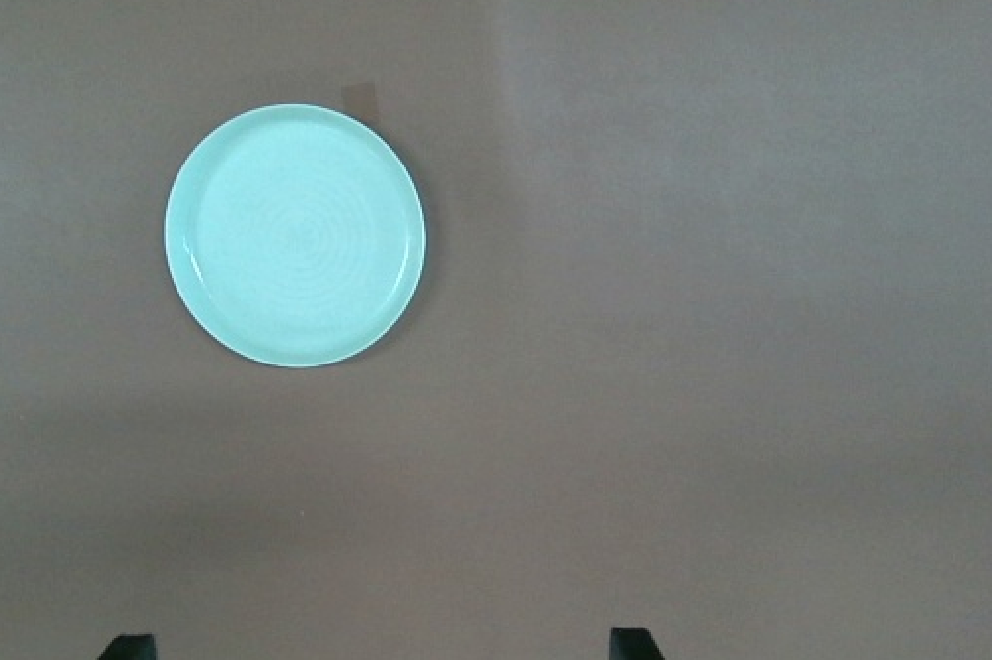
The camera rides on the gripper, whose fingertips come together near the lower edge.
**Question:** Could you tell me the side and height adjustment to line the gripper up with the plate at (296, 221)?
(1) left: 91 millimetres / up: 126 millimetres
(2) right: 91 millimetres / up: 126 millimetres
(3) right: 91 millimetres / down: 126 millimetres
(4) left: 91 millimetres / down: 126 millimetres
**Answer:** 1

**Question:** How deep is the plate relative to the fingertips, in the gripper's pointing direction?
(1) 1807 millimetres
(2) 852 millimetres
(3) 189 millimetres
(4) 402 millimetres
**Answer:** 4

